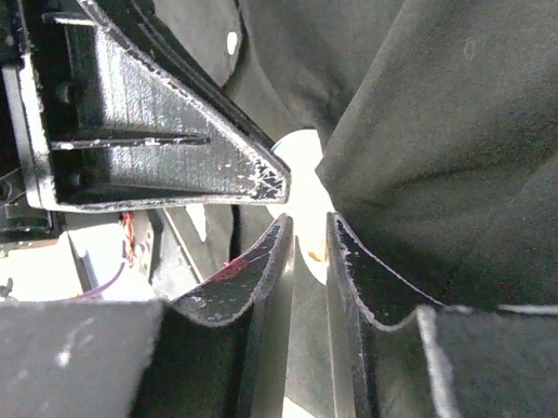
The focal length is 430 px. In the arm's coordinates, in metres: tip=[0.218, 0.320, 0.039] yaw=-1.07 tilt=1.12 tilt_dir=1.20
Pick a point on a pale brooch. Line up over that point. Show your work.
Pale brooch: pixel (304, 160)
Where the gripper would land: (343, 213)
Offset right in the image ≈ -0.011 m
Offset up in the image ≈ 0.020 m
Image right, in the arm's axes = (cos(yaw), sin(yaw)) = (cos(-1.07), sin(-1.07)) = (0.480, -0.877)
Image up, in the arm's axes = (-sin(yaw), cos(yaw)) = (0.877, 0.480)
Move = offset right × image right + offset up × image up = -0.011 × (0.480, -0.877) + 0.020 × (0.877, 0.480) = (0.012, 0.019) m
Target = tip + move = (0.218, 0.320) + (0.012, 0.019) = (0.230, 0.339) m
Distance to move = √(0.012² + 0.019²) = 0.022 m
Already lined up (within 0.02 m)? 0.022 ≥ 0.02, so no
